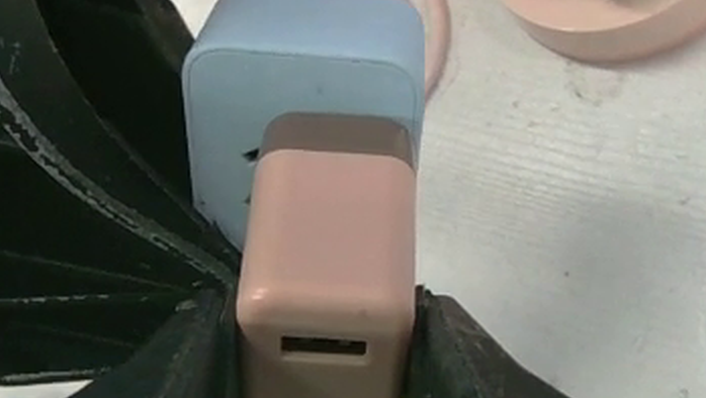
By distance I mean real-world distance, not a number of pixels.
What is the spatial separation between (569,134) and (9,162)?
0.221 m

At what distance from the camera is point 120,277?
0.176 meters

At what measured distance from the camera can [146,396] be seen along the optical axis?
94 mm

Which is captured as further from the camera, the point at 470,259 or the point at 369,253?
the point at 470,259

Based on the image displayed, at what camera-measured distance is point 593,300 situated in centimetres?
30.9

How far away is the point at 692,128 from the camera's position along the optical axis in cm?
30.4

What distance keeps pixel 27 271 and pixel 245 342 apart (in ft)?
0.226

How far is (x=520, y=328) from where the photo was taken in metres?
0.320

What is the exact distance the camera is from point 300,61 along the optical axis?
153 mm

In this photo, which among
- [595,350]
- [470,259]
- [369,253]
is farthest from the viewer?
[470,259]

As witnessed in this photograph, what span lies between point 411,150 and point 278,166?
0.93 inches

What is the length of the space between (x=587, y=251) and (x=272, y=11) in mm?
189

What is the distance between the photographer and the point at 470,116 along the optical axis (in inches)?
13.72

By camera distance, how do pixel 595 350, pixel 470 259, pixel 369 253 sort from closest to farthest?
1. pixel 369 253
2. pixel 595 350
3. pixel 470 259

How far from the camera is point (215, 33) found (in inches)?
6.14

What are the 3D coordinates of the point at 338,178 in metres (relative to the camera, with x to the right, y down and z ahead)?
(-0.002, -0.003, 0.141)

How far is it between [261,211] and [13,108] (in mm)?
43

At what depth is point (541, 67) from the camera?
1.107 feet

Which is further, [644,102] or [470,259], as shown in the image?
[470,259]

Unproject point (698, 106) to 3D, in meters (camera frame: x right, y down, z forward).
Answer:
(0.119, -0.032, 0.305)

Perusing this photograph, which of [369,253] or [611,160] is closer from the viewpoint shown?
[369,253]

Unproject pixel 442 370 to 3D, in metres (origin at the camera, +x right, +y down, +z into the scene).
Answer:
(0.011, 0.021, 0.109)

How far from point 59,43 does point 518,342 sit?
19.9 centimetres
